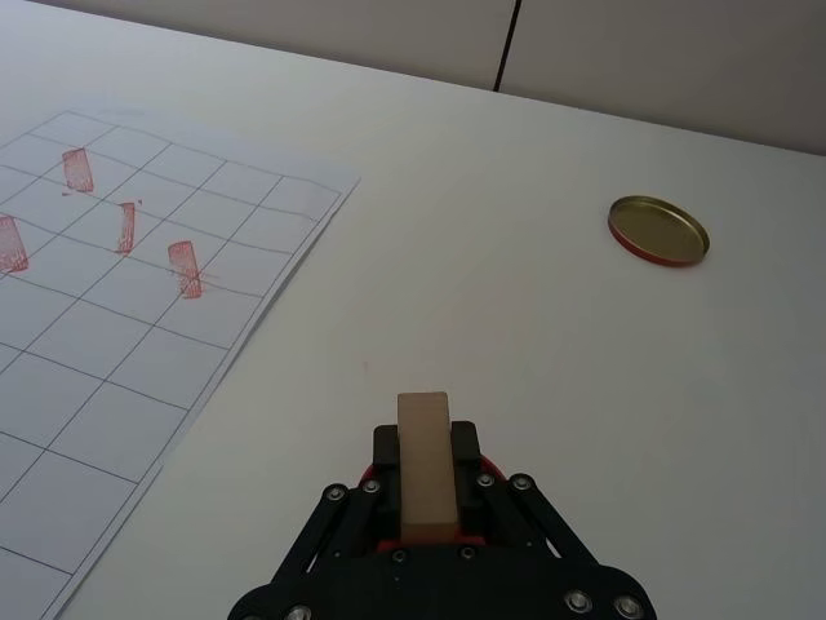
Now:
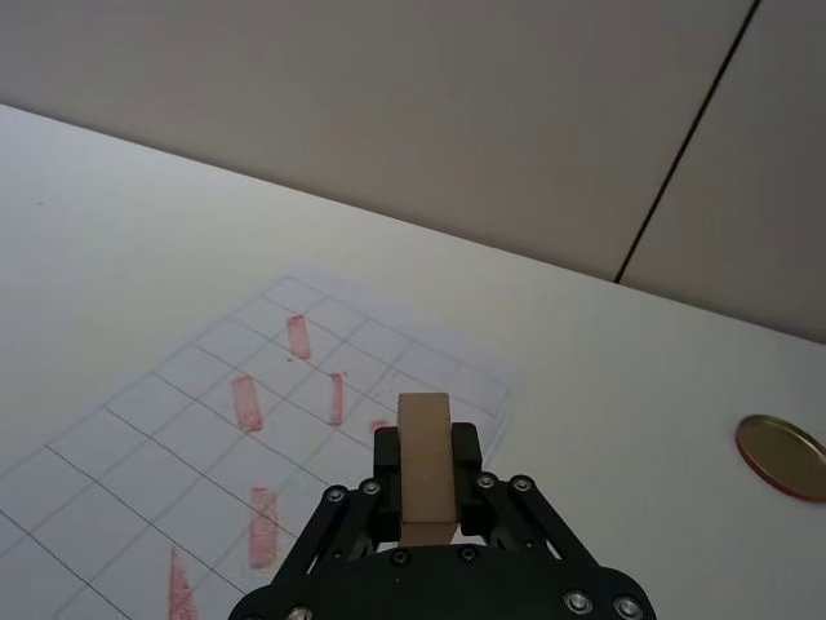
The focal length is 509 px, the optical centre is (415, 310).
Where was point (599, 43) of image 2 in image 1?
out of view
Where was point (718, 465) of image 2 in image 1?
[583, 247]
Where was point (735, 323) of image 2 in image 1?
[610, 117]
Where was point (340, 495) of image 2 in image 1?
on the gripper
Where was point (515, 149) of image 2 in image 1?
out of view
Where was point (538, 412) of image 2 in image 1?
[381, 217]
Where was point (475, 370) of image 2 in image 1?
[306, 182]
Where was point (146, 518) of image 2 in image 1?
out of view
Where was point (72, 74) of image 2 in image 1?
out of view
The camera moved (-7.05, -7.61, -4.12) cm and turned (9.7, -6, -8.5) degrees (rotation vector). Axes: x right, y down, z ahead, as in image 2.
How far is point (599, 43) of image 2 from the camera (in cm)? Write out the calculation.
In image 1: out of view, so can't triangulate
Depth ≈ 40.4 cm
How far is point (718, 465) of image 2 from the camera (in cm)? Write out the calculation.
In image 1: (583, 247)
Lens distortion: small
Without the rotation = (583, 247) rotated by (-9.7, 6, 8.5) degrees = (645, 363)
Shift in y = 363 - 465 = -102 px
Pixels from centre = 363 - 310 = 53 px
Depth = (focal length * move down - pixels from centre * move ahead) / shift = (509 * (-7.61) - 53 * (-4.12)) / (-102) = (-3873.49 - (-218.36)) / (-102) = -3655.13 / (-102) = 35.8 cm
